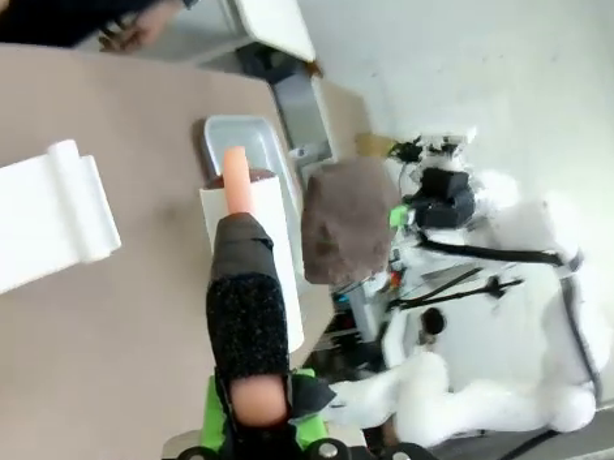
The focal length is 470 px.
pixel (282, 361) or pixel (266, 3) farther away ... Pixel (266, 3)
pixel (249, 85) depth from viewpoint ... 102 centimeters
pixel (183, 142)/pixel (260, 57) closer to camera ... Pixel (183, 142)
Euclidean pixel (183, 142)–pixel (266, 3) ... 89 centimeters
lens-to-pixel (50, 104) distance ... 45 centimeters
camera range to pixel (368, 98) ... 383 centimeters
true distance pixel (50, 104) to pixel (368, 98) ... 360 centimeters
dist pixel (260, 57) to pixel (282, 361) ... 394 centimeters
